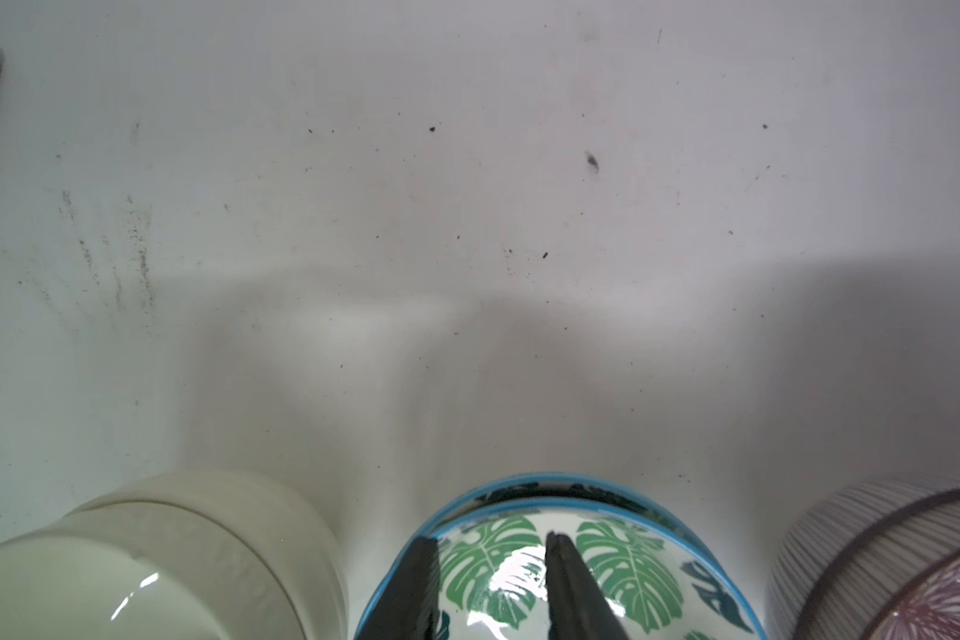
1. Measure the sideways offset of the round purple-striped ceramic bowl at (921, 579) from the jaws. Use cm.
10.3 to the right
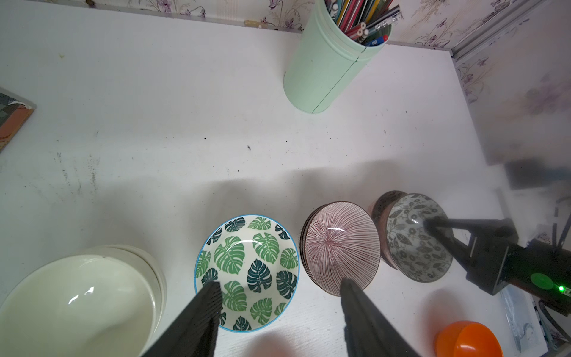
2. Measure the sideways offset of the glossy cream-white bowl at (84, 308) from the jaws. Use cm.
20.1 to the left
